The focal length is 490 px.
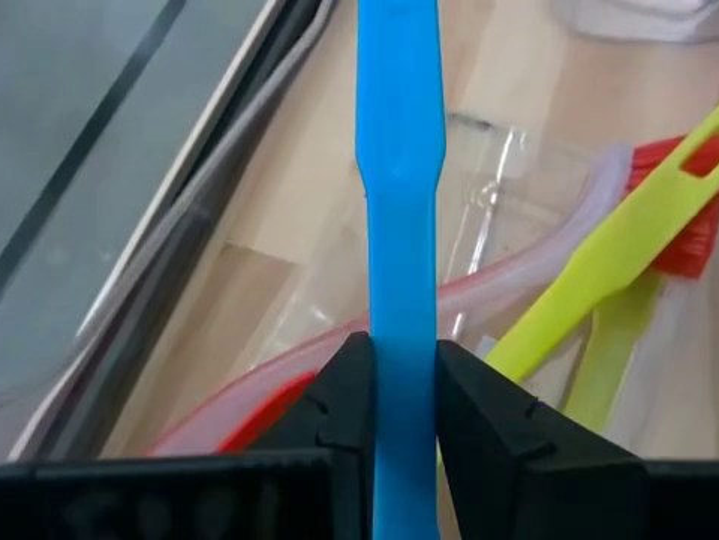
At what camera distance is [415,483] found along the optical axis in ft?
0.32

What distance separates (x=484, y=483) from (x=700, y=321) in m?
0.21

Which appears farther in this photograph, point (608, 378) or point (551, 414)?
point (608, 378)

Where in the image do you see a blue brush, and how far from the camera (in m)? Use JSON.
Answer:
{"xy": [399, 179], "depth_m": 0.104}

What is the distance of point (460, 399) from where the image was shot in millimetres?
80

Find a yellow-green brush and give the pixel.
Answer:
(638, 210)

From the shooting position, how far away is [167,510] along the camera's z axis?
0.04 metres

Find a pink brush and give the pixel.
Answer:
(541,270)

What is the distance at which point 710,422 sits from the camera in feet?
0.68

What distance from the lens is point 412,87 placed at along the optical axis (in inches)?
4.19

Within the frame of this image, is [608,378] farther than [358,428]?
Yes

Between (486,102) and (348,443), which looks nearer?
(348,443)

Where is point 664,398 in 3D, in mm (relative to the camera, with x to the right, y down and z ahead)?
(138, 58, 216)

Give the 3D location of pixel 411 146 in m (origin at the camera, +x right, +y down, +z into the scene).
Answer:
(0.011, -0.027, 0.105)

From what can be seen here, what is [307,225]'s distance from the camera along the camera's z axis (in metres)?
0.28

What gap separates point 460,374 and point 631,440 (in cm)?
16.3

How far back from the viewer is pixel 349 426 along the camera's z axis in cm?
6.6

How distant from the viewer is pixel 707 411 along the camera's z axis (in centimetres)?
21.0

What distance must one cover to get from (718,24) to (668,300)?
212 millimetres
